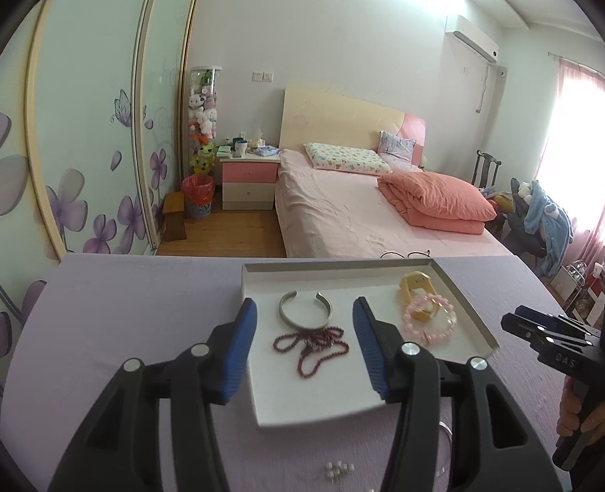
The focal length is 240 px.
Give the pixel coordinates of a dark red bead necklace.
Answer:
(310, 346)

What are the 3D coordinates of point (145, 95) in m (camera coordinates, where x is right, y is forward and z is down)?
(-0.892, 0.943, -0.844)

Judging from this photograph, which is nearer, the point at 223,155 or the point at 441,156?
the point at 223,155

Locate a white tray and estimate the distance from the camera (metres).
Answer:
[263, 401], 0.198 metres

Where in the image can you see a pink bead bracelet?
[428,317]

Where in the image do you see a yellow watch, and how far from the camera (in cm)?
(414, 285), 34.3 cm

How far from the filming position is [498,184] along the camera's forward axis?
215.2 centimetres

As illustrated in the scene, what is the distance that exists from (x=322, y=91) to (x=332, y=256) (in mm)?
1667

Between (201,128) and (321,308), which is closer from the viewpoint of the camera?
(321,308)

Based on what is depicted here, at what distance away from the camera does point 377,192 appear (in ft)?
5.138

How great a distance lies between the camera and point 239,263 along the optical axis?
360mm

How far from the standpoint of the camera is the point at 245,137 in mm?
1927

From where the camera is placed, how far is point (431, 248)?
42.69 inches

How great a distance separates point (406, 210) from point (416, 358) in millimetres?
1398

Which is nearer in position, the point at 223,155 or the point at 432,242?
the point at 432,242

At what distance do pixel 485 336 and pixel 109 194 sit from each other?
1.328 meters

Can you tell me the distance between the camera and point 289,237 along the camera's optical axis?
4.514 ft

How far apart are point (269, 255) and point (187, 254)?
0.550 m

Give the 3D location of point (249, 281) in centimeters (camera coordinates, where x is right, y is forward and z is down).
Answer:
(-7.2, 31.7, 4.8)

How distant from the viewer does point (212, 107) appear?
5.126 ft

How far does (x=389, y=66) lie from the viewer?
67.73 inches

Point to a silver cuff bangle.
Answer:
(284, 316)

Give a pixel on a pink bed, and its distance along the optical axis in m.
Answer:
(365,209), 1.315 m
